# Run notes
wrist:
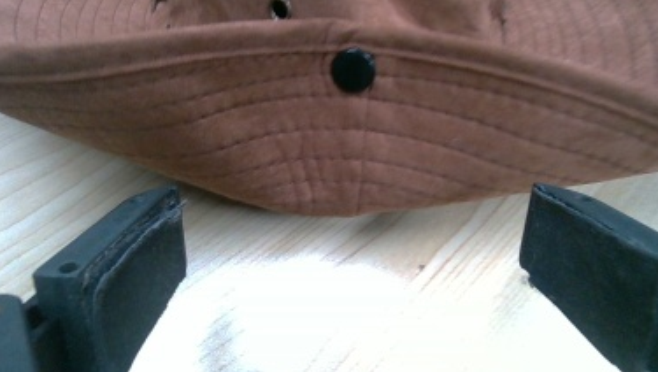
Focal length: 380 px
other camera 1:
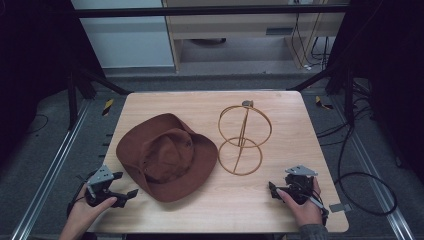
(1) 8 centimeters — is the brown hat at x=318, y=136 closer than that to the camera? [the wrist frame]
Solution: nope
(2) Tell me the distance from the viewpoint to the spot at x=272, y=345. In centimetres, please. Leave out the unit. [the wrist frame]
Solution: 13.0
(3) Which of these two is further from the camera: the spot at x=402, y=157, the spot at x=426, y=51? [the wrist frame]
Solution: spot at x=402, y=157
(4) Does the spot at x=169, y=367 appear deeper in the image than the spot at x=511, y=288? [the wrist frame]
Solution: nope
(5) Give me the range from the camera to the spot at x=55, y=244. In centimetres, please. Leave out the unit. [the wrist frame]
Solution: 14.2
